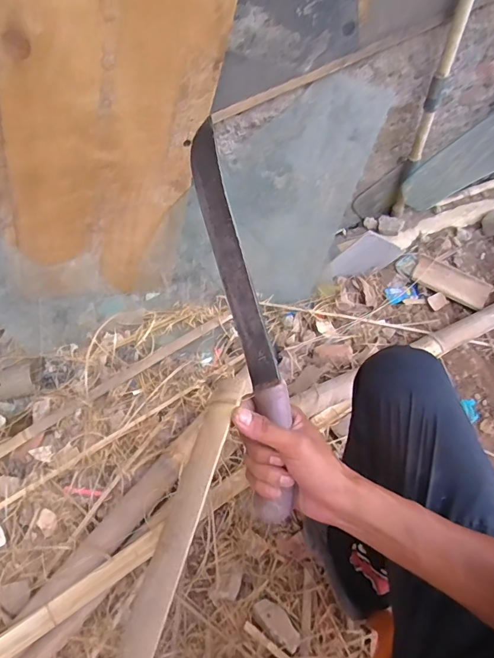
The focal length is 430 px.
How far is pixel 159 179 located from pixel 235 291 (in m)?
0.560

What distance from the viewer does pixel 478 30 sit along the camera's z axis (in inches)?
34.36

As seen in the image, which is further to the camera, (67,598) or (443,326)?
(443,326)

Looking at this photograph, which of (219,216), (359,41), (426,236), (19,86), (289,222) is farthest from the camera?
(426,236)

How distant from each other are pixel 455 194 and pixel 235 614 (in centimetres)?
122.5

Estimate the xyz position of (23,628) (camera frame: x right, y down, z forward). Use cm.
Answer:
(-37.7, 50.5, 72.0)

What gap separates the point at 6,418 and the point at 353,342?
85.7 centimetres

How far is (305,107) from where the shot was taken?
878 millimetres

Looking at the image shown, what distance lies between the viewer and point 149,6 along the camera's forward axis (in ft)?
2.123

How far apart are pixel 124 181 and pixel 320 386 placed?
60.8 cm

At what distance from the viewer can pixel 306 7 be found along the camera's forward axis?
73.3 cm

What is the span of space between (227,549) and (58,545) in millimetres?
341

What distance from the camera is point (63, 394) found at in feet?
3.326

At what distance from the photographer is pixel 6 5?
0.571 metres

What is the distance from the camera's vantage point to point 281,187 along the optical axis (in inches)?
37.76

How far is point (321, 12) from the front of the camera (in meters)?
0.748

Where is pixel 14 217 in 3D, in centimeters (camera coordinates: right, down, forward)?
(-46.5, -22.3, 85.4)

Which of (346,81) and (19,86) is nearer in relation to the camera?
(19,86)

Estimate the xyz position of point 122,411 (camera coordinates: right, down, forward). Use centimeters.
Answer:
(-29.0, 19.2, 99.3)

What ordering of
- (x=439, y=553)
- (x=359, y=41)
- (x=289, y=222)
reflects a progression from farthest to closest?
(x=289, y=222)
(x=359, y=41)
(x=439, y=553)

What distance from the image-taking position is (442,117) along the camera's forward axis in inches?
40.96

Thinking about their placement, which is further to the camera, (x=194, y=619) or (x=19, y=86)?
(x=194, y=619)

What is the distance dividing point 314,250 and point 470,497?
0.735 meters
